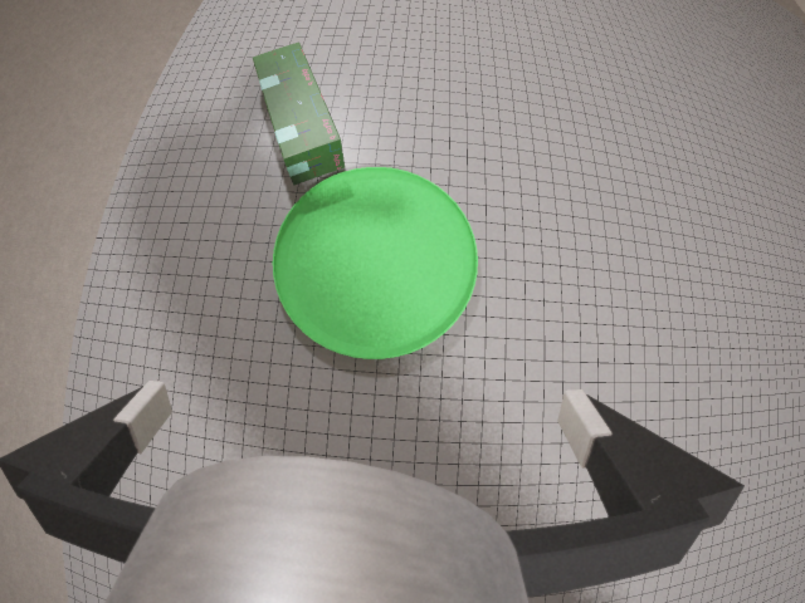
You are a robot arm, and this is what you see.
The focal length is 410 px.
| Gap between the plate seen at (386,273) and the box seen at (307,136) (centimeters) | 0.9 |
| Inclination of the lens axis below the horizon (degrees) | 75 |
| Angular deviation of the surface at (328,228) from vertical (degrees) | 90 |
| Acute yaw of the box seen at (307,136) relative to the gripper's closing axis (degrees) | 68 |
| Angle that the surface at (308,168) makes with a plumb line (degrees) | 0 |
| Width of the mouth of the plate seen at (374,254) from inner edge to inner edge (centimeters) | 13.5 |
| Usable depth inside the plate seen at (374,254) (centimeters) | 0.8 |
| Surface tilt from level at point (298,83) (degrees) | 0 |
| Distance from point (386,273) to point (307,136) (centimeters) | 10.9 |
